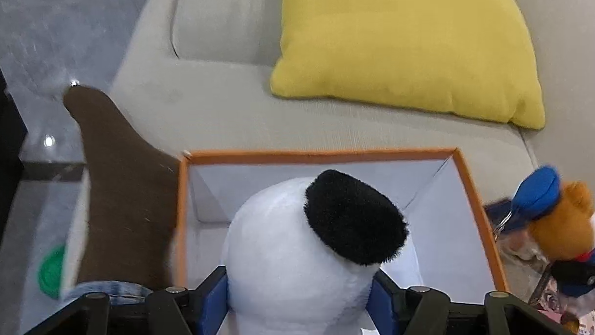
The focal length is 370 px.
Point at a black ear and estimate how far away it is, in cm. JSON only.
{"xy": [350, 216], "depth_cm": 11.7}
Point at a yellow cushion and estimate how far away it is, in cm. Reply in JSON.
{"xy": [399, 12], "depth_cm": 41.6}
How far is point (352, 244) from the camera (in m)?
0.115
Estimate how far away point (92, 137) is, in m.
0.323
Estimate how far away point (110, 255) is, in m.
0.259
